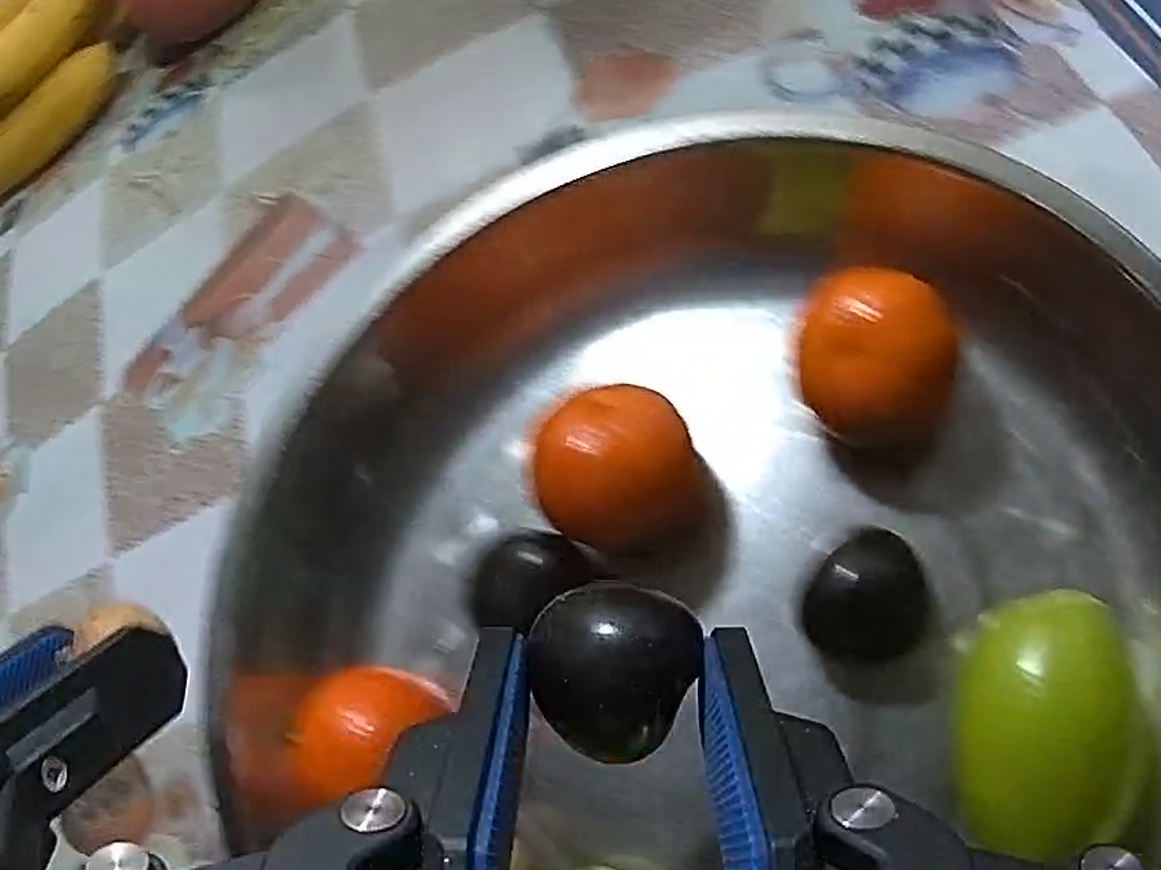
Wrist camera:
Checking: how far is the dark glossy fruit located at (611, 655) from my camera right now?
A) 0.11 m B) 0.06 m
A
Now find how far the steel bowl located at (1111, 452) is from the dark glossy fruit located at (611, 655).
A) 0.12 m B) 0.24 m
A
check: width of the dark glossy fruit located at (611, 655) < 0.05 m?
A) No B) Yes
B
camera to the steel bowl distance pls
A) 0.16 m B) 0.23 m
A
